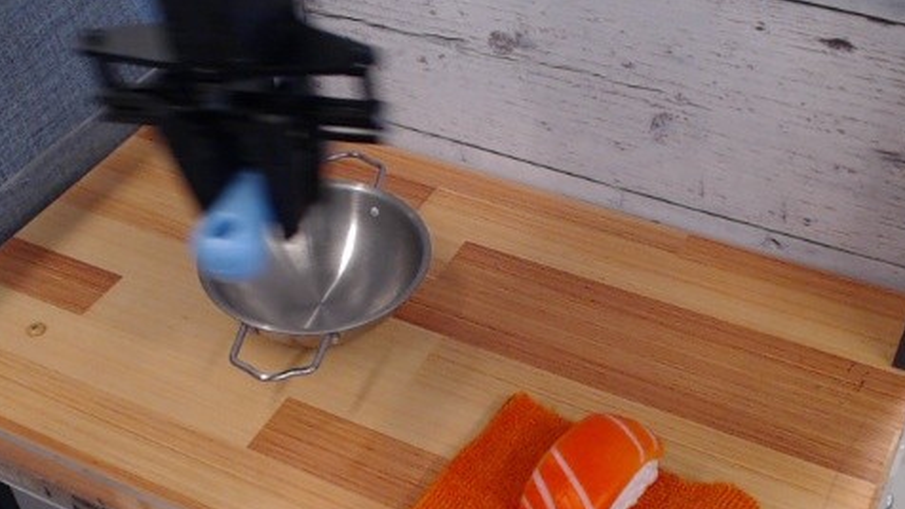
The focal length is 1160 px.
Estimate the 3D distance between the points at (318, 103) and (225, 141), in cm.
4.6
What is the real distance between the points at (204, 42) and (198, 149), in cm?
4.0
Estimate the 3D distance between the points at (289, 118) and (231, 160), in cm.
5.1
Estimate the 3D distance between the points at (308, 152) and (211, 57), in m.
0.043
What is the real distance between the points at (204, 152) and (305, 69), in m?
0.053
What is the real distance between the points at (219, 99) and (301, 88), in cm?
3.2
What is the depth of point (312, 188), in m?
0.408
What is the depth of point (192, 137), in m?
0.379
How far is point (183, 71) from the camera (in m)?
0.365
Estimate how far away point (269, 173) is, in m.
0.381
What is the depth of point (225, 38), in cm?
35.3
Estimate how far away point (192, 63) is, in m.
0.363
